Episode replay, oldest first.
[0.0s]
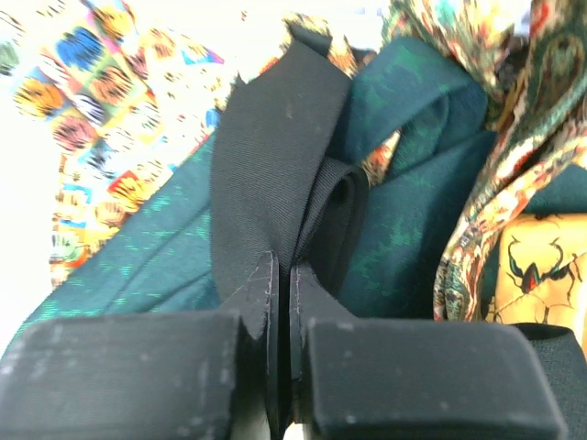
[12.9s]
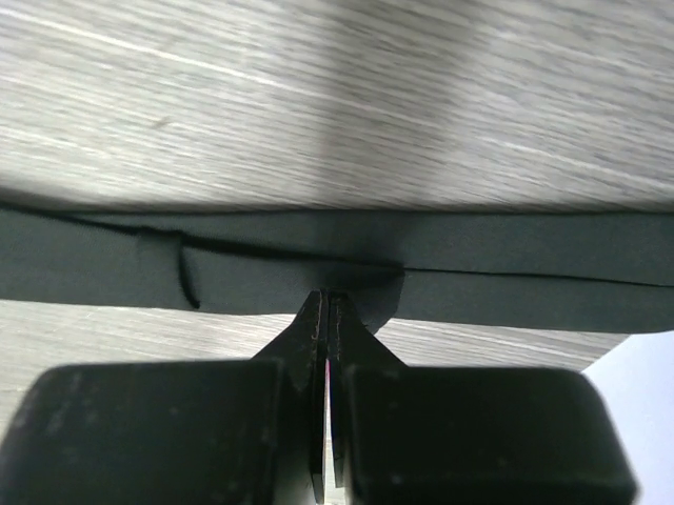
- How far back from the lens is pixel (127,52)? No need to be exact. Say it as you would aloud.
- Ten centimetres
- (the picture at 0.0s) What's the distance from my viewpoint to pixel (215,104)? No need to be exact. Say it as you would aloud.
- Nineteen centimetres
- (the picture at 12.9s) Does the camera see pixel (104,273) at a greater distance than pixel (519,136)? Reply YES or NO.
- YES
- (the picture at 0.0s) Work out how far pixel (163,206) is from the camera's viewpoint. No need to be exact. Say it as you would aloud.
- Eighteen centimetres
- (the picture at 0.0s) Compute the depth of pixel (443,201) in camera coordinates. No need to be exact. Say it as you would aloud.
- Fifteen centimetres
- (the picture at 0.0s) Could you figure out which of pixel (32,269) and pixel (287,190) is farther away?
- Pixel (32,269)
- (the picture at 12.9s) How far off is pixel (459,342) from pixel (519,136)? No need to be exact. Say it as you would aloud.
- Ten centimetres
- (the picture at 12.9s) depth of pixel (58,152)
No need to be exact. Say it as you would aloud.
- Thirteen centimetres
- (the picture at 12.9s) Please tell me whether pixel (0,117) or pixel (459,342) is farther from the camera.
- Pixel (459,342)
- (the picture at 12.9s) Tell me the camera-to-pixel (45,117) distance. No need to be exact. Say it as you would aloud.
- Twelve centimetres
